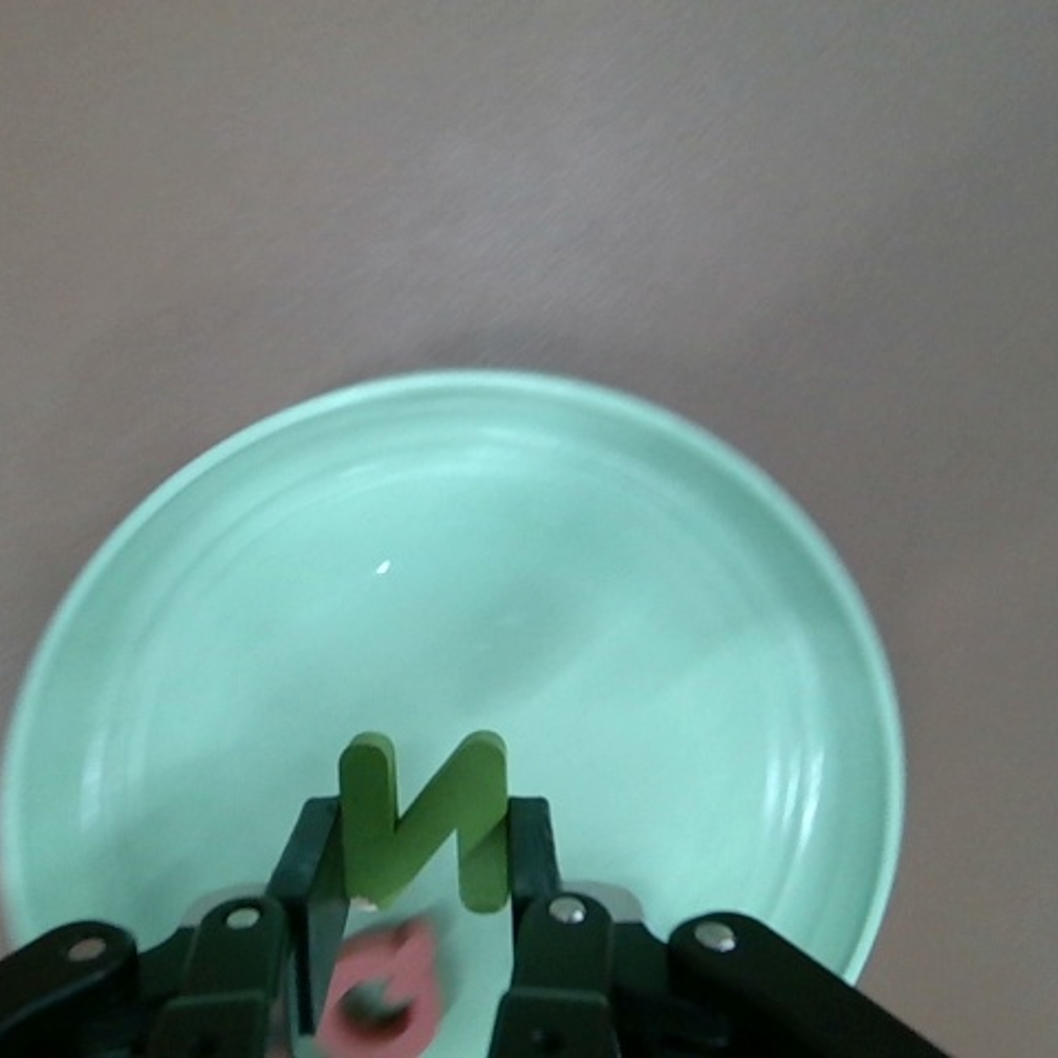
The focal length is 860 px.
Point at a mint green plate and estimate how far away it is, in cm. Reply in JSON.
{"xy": [424, 560], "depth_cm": 20.1}
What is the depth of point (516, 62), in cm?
19.4
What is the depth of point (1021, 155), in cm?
20.6
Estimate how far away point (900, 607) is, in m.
0.216
